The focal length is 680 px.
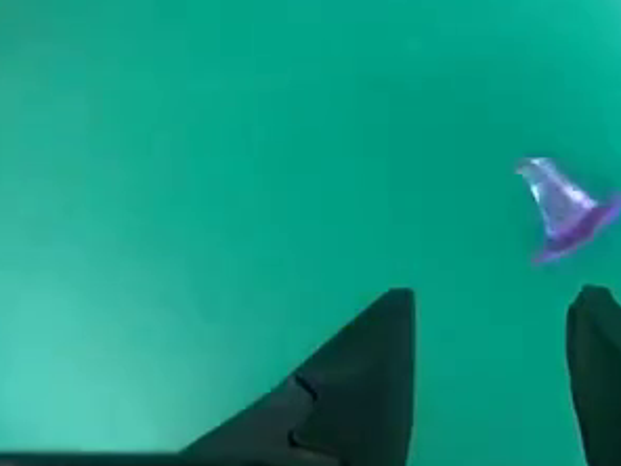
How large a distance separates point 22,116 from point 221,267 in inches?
2.66

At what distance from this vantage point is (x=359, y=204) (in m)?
0.167

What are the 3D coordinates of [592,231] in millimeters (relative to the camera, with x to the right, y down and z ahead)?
(64, 0, 147)

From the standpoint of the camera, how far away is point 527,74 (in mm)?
145

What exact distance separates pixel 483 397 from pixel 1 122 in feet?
0.483

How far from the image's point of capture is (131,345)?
20.2cm

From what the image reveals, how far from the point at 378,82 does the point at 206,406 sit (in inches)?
4.00

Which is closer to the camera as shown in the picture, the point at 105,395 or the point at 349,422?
the point at 349,422

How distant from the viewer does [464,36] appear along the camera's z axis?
0.148 metres

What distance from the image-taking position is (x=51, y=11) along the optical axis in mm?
185

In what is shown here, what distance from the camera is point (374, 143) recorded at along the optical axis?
16.2 cm

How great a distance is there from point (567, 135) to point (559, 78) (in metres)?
0.013

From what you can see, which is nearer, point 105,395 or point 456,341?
point 456,341

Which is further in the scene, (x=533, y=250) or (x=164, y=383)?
(x=164, y=383)

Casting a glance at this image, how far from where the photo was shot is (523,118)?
5.81 inches

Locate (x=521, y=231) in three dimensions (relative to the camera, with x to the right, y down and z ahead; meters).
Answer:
(0.049, 0.000, 0.154)

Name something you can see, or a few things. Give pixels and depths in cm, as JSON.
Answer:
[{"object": "purple hat trinket", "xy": [561, 210], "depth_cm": 14.9}]

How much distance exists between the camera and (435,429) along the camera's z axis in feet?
0.571
